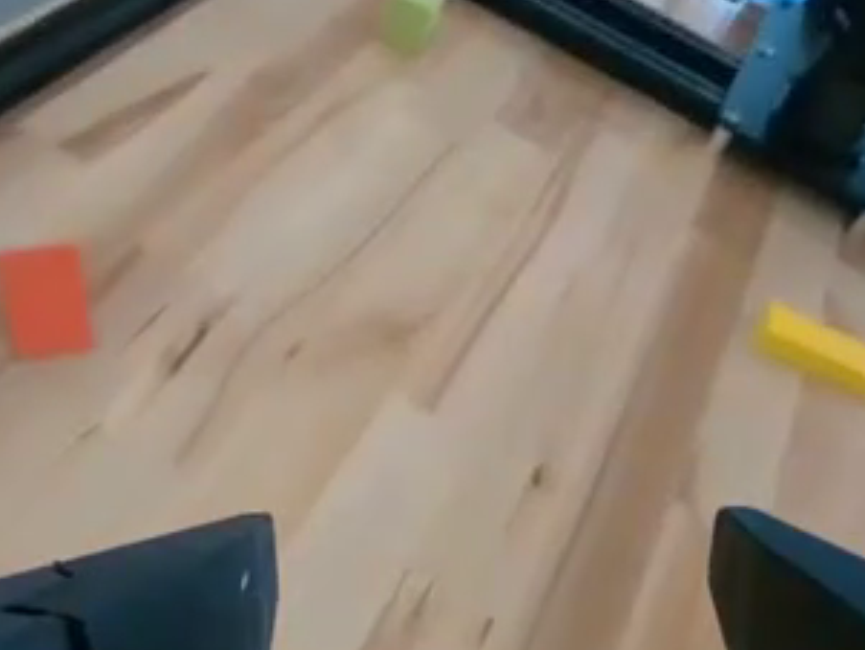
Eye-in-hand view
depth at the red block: 15.0 inches
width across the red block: 1.3 inches
